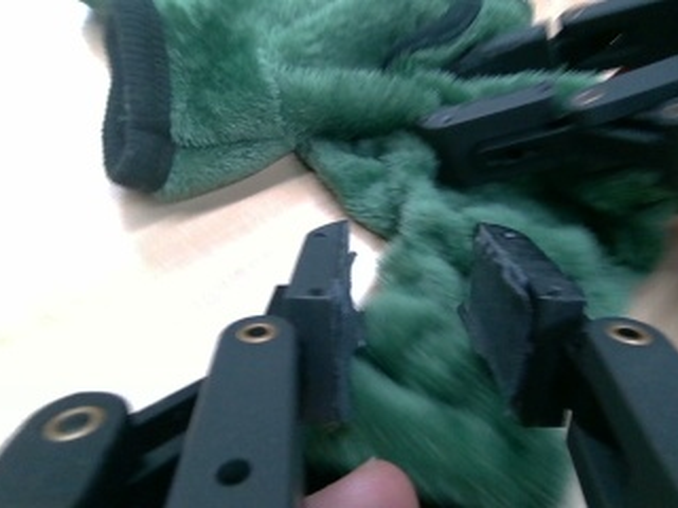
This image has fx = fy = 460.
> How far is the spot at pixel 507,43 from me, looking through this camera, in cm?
15 cm.
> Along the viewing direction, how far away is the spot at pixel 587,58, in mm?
149 mm.
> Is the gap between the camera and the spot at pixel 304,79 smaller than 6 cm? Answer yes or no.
No.
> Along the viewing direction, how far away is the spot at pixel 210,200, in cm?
14 cm.
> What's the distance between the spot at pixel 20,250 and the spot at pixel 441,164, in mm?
112 mm.
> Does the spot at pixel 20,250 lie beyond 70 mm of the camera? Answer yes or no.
Yes.
